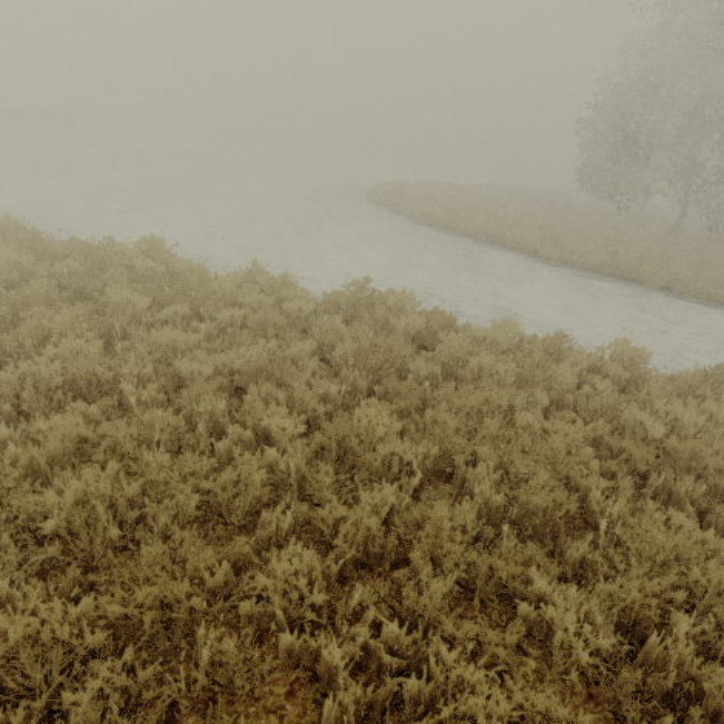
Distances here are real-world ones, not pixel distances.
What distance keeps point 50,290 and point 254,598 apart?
6.03 metres

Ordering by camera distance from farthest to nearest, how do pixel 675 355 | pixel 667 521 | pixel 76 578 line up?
1. pixel 675 355
2. pixel 667 521
3. pixel 76 578

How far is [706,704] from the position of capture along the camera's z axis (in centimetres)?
293

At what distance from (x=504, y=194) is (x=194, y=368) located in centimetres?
2965

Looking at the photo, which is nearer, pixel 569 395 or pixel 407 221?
pixel 569 395

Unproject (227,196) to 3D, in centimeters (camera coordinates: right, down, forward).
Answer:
(-546, -680, 2028)

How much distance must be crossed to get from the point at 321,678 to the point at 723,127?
2622cm

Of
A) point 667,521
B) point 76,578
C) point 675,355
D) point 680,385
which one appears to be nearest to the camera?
point 76,578

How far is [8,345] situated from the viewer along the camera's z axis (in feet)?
19.2

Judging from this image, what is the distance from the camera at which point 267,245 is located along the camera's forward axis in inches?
547

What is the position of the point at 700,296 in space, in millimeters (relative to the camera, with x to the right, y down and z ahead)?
(9995, -1953, 14098)

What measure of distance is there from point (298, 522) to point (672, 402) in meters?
5.28

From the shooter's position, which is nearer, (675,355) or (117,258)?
(117,258)

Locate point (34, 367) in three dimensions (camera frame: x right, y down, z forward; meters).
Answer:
(-3.22, 0.04, 5.01)

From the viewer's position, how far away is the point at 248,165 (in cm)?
3276

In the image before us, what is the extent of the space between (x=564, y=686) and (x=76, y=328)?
5906 millimetres

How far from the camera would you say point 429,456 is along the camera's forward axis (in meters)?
4.99

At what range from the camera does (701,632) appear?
3508 millimetres

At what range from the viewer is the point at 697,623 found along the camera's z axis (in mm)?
3493

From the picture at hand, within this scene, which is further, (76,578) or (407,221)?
(407,221)

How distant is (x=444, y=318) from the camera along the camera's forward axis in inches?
312

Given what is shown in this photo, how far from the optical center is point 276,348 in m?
6.10
